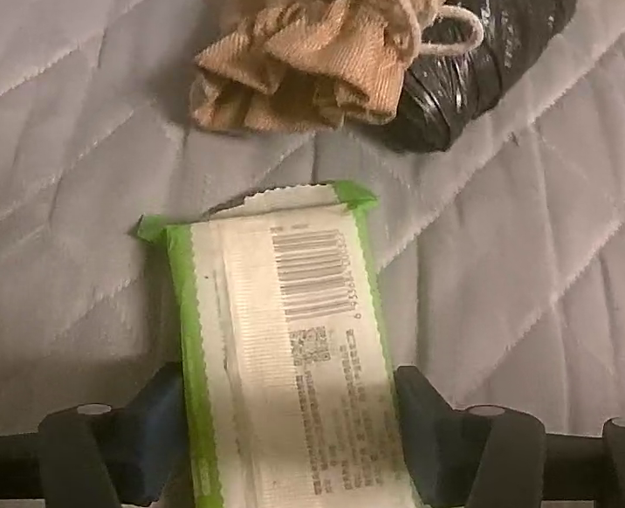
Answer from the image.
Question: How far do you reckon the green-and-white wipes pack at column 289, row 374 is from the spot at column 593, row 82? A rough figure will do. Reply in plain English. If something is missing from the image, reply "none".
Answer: Estimated: 155 millimeters.

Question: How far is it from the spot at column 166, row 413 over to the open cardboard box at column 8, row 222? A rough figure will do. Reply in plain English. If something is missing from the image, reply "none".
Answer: none

